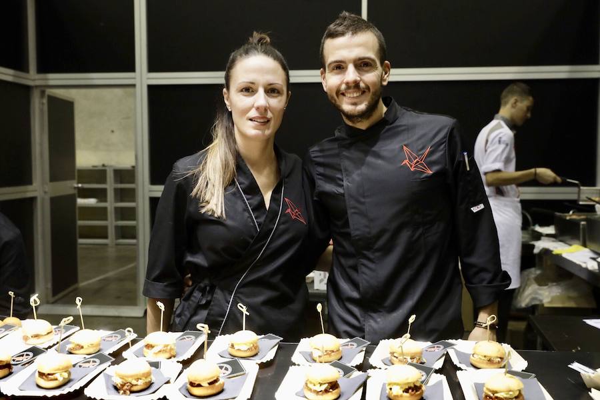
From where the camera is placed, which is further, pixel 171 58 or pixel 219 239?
pixel 171 58

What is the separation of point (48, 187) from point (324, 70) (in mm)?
3948

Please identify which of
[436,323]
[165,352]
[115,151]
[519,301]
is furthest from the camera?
[115,151]

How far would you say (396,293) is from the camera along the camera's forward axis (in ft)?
5.74

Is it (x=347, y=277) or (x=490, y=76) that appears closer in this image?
(x=347, y=277)

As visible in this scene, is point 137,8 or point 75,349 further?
point 137,8

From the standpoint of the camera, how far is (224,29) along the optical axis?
4242 millimetres

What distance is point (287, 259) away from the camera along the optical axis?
1808mm

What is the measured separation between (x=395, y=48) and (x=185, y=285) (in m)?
2.91

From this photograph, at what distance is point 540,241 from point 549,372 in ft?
8.73

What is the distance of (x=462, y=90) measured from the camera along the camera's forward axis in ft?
13.6

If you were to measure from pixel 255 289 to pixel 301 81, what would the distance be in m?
2.72

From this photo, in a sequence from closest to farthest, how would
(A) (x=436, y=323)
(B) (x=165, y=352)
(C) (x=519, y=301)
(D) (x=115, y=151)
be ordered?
(B) (x=165, y=352)
(A) (x=436, y=323)
(C) (x=519, y=301)
(D) (x=115, y=151)

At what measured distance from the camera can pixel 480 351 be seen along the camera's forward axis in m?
1.42

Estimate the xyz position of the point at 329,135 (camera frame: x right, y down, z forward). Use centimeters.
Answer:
(23, -52, 425)

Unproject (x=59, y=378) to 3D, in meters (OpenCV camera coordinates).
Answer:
(-0.59, 0.44, 1.30)

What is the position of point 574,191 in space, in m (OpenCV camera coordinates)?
(2.14, -0.07, 4.12)

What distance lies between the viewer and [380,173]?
1815 mm

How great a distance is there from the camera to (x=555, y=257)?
11.1ft

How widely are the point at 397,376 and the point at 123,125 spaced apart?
31.9ft

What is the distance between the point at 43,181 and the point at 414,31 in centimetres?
356

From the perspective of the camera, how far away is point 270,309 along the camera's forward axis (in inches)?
69.6

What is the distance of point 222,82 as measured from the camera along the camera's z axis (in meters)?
4.27
